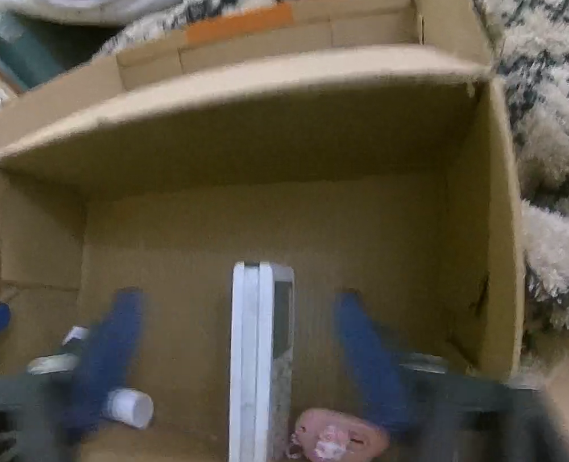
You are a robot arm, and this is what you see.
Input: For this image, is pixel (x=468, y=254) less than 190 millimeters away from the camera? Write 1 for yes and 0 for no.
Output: 1
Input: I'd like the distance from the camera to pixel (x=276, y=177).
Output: ~20.8 centimeters
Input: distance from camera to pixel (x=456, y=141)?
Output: ~14.2 centimeters
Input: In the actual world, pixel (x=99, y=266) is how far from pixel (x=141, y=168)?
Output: ~10.9 centimeters
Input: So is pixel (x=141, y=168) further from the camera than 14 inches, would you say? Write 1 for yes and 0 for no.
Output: 0
